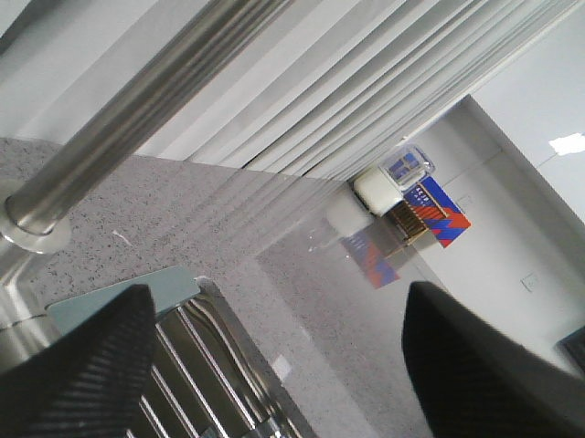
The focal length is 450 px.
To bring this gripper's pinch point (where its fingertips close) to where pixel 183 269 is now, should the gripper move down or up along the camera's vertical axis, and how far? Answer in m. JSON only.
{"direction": "down", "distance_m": 0.038}

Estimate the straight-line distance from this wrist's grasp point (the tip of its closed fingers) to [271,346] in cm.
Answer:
42.9

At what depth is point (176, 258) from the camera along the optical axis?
48.3cm

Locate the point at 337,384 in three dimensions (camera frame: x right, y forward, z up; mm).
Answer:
(77, 604, -240)

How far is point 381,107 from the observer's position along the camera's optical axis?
1137 mm

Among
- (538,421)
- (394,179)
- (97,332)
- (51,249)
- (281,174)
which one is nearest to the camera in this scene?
(538,421)

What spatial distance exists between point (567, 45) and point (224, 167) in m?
2.087

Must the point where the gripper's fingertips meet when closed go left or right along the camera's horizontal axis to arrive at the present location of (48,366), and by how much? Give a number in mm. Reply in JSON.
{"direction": "left", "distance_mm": 39}

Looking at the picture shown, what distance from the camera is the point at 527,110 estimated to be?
7.229 ft

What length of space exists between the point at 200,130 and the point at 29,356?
1.421 ft

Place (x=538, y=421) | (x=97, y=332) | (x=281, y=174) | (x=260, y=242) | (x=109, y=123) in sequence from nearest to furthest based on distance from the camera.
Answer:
(x=538, y=421) < (x=97, y=332) < (x=109, y=123) < (x=260, y=242) < (x=281, y=174)

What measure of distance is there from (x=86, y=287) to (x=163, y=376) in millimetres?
97

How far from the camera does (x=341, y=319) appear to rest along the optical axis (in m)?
0.784

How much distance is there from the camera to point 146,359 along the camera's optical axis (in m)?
0.109

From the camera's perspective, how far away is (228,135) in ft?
2.238

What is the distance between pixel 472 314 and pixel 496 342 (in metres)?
0.012

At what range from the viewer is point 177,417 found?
367 mm

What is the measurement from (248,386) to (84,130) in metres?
0.349

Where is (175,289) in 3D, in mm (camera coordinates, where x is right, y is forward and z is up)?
(-102, 440, -83)

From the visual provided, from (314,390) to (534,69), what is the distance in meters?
2.198

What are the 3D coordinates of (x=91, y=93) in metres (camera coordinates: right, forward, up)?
(-0.170, 0.411, 0.101)

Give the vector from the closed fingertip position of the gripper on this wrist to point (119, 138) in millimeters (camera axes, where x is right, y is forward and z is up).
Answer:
(-71, 80, 60)

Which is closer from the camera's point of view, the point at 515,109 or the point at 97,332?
the point at 97,332

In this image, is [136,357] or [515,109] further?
[515,109]

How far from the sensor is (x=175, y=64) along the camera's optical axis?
18.8 cm

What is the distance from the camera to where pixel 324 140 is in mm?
1094

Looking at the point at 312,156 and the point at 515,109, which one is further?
the point at 515,109
